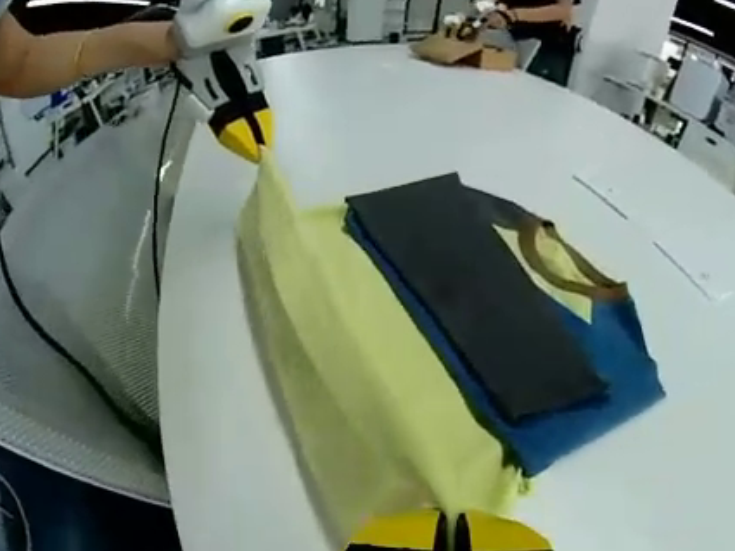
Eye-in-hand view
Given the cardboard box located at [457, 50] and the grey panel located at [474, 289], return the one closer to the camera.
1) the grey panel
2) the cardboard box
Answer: 1)
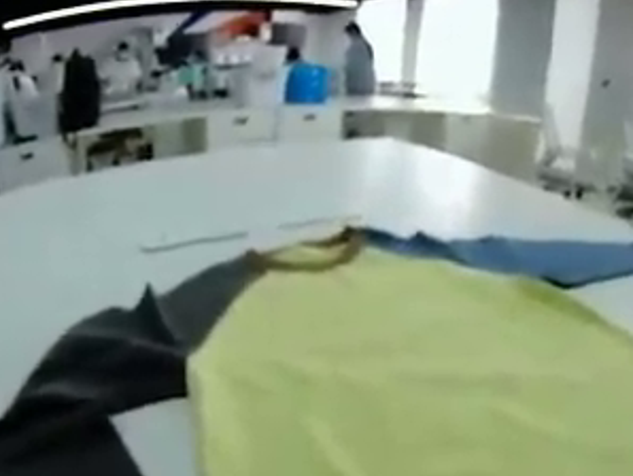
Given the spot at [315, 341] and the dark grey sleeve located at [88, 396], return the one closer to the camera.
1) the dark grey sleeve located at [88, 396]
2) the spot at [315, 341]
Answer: 1)
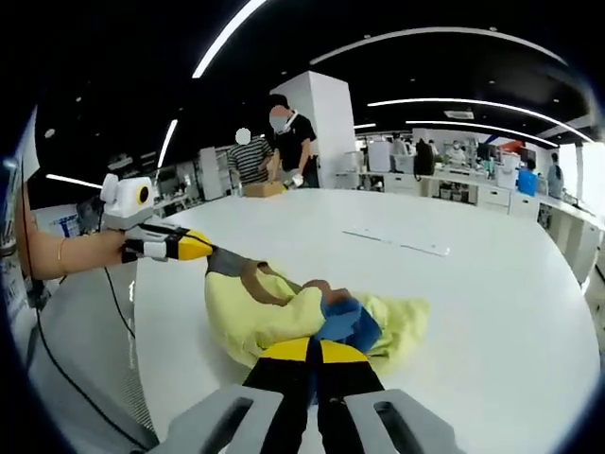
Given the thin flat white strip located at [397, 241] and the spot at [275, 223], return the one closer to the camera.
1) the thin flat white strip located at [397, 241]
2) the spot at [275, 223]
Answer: 1)
